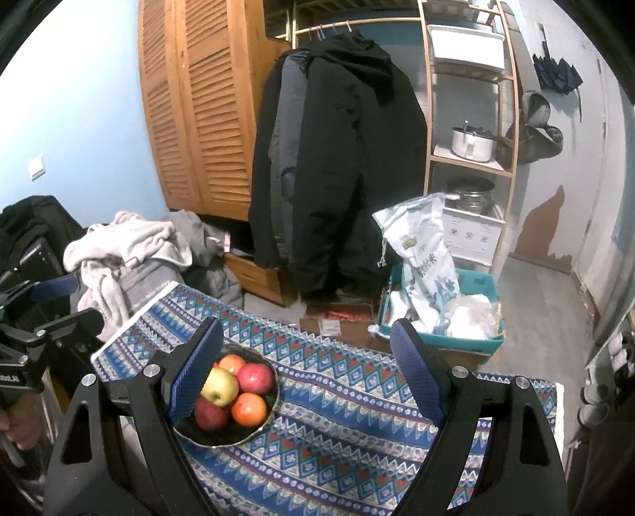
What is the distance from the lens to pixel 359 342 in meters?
0.79

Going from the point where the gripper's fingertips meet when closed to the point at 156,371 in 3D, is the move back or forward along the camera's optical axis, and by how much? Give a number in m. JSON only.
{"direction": "back", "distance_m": 0.061}

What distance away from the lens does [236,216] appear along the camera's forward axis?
0.94m

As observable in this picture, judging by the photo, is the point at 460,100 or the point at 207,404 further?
the point at 460,100

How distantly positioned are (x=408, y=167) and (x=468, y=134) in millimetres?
235

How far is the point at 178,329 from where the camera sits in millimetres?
580

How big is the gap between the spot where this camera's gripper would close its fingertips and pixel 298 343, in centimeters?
42.2

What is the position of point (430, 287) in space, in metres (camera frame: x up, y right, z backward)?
(-0.079, 0.313, -0.567)

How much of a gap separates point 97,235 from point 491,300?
131.2 centimetres

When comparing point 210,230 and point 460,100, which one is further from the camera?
point 210,230

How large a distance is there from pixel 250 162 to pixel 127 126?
0.81 m

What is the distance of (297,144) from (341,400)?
23.54 inches

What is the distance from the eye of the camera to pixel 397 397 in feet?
1.29

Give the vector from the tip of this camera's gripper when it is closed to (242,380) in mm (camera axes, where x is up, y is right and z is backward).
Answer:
(-187, -118, -262)

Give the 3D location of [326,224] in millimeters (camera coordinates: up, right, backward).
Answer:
(85, 51, -630)

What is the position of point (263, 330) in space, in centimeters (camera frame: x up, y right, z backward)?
(-17.5, -10.3, -56.0)

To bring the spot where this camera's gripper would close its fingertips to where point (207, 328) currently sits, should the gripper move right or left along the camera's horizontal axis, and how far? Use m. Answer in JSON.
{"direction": "left", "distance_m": 0.044}

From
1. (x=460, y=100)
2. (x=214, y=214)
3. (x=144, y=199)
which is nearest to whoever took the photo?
(x=460, y=100)

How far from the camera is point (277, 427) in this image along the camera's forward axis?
356 mm

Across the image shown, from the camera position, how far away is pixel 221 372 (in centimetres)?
36.8

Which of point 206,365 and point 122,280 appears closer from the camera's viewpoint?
point 206,365

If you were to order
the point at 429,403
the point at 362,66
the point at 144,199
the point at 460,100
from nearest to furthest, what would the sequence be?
the point at 429,403 → the point at 362,66 → the point at 460,100 → the point at 144,199

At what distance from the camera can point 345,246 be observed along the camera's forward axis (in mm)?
741

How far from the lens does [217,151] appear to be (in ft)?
2.67

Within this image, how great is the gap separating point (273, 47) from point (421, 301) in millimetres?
917

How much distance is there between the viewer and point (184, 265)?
2.510 feet

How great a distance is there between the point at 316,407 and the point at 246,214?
725 millimetres
